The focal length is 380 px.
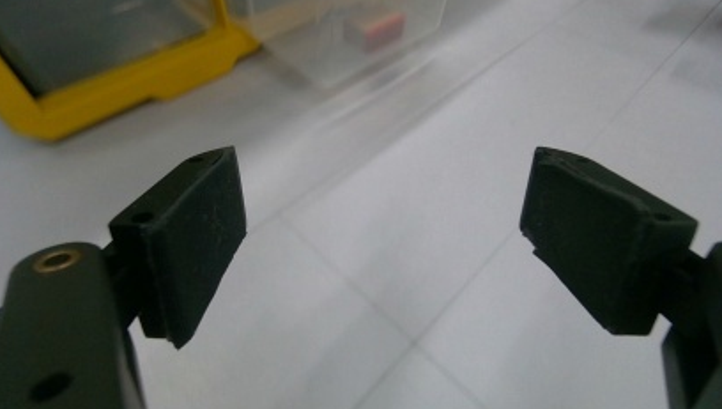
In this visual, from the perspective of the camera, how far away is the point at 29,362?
0.154ft

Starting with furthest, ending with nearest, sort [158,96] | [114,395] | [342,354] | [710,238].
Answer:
[158,96] > [710,238] > [342,354] > [114,395]

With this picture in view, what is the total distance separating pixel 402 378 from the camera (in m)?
0.150

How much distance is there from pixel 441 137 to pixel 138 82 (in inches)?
7.27

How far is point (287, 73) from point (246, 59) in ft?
0.118

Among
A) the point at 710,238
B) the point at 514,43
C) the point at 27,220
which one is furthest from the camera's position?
the point at 514,43

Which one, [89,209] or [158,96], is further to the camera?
[158,96]

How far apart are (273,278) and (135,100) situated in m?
0.149

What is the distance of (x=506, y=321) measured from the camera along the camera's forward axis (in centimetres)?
16.8

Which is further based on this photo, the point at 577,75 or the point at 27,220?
the point at 577,75

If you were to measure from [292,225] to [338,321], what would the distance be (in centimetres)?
5.4

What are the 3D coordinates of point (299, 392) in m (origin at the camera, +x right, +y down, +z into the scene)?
(-0.023, 0.071, 0.144)

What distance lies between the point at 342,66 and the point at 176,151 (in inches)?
4.26

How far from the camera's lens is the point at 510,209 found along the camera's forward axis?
206 millimetres

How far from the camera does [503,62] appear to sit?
0.293 m

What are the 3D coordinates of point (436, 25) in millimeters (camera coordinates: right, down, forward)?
(52, -123, 264)

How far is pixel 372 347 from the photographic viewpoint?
156 mm

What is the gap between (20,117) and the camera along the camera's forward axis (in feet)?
0.629

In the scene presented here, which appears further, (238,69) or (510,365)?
(238,69)

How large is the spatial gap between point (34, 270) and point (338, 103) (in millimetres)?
208

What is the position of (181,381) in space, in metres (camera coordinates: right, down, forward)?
(-0.068, 0.067, 0.143)

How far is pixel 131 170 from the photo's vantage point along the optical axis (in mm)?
207

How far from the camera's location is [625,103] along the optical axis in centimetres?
27.1
